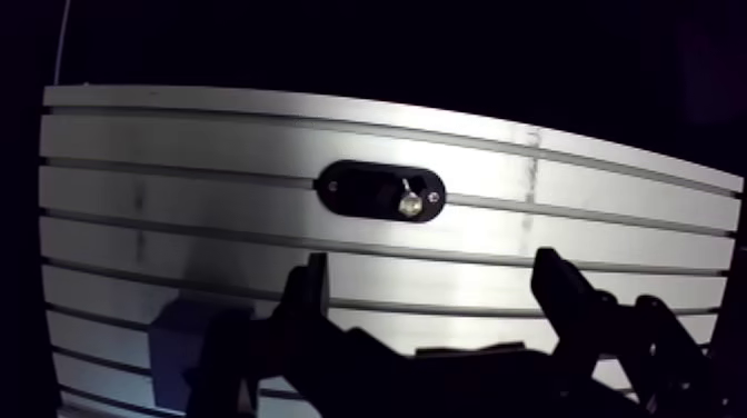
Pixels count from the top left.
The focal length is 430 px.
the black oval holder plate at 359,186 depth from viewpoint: 34.1 centimeters
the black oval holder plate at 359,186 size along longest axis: 10.7 centimeters
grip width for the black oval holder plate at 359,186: 4.3 centimeters
